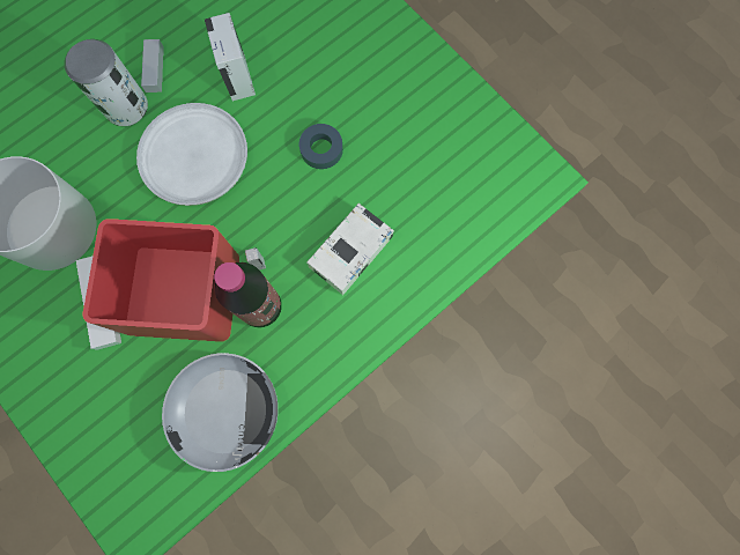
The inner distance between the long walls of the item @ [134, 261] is 0.117 m.
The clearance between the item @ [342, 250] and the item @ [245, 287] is 0.056 m.
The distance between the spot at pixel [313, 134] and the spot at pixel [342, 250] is 0.183 m.
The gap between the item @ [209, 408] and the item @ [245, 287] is 0.043 m.
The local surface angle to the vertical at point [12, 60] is 90 deg.
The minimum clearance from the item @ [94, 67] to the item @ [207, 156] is 0.023 m.
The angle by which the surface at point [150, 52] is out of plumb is 90 deg.
